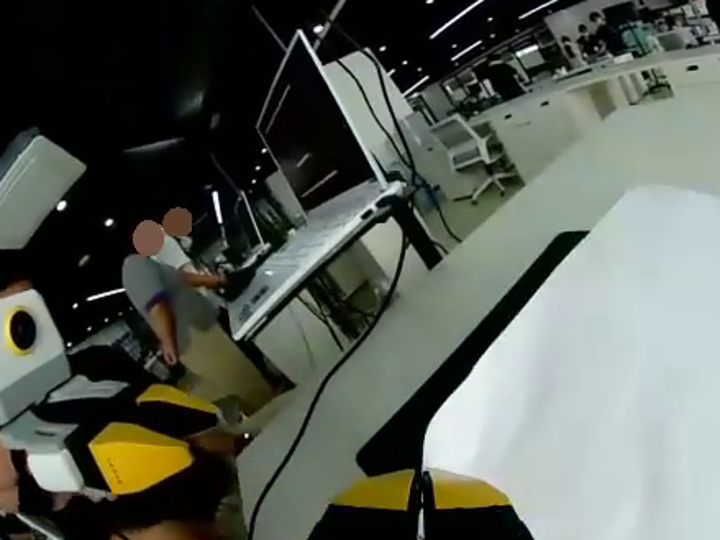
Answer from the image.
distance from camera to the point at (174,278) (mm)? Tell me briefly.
Along the camera's viewing axis, the point at (174,278) is 1475 millimetres out.
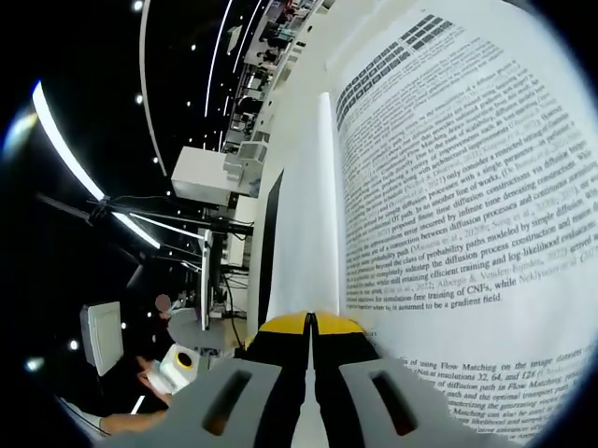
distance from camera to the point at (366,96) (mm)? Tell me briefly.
Along the camera's viewing axis, the point at (366,96) is 106 millimetres out.
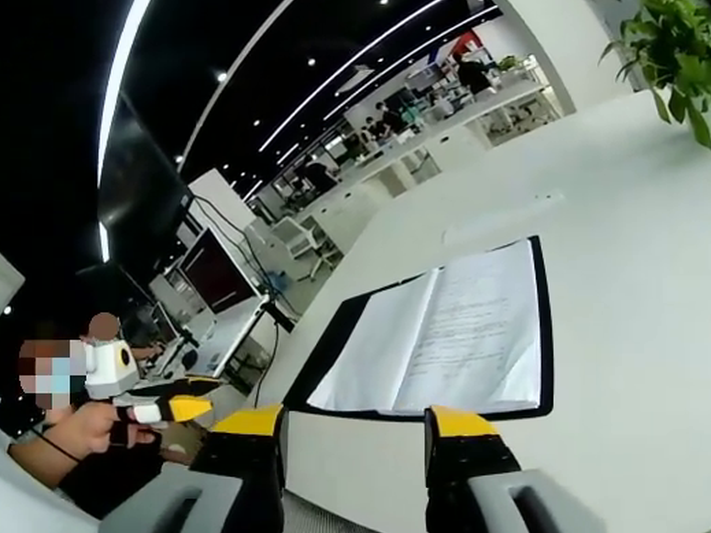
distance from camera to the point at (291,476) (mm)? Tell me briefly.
Along the camera's viewing axis, the point at (291,476) is 338 millimetres out.
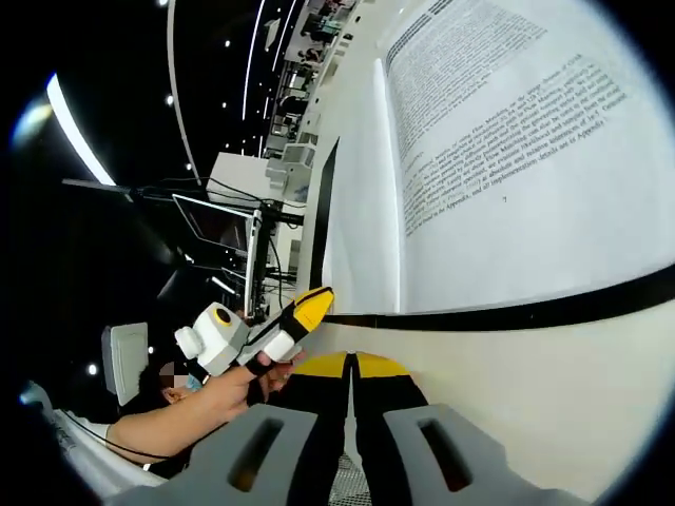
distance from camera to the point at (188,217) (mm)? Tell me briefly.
Along the camera's viewing axis, the point at (188,217) is 554 millimetres out.
